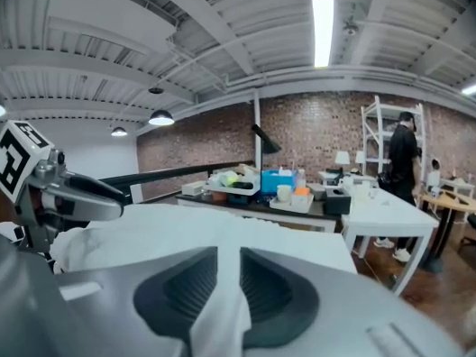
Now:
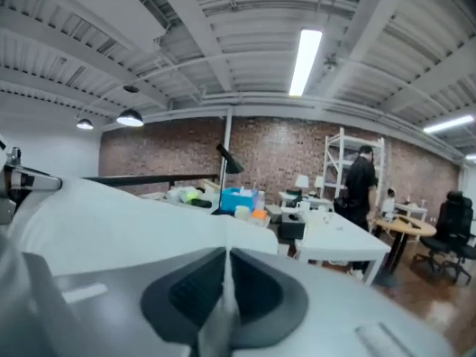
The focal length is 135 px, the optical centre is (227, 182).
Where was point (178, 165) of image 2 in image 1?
[212, 156]
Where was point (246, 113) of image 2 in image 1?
[273, 93]
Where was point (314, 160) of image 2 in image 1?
[352, 134]
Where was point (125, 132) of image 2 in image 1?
[158, 132]
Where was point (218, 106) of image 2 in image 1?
[244, 91]
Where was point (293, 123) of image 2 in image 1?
[324, 96]
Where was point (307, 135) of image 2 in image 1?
[342, 108]
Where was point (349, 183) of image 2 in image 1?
[391, 156]
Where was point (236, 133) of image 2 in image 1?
[266, 116]
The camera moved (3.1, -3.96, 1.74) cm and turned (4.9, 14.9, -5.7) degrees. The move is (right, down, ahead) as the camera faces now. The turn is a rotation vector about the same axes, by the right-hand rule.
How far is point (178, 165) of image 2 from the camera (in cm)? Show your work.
Same point in image 1: (212, 156)
Lens distortion: small
Without the rotation = (212, 156) rotated by (-4.9, -14.9, 5.7) degrees = (177, 163)
Shift in y = 163 - 165 = -2 px, too small to triangulate
Estimated depth ≈ 339.1 cm
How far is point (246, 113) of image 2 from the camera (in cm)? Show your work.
Same point in image 1: (273, 93)
Lens distortion: too large to triangulate
Estimated depth ≈ 283.8 cm
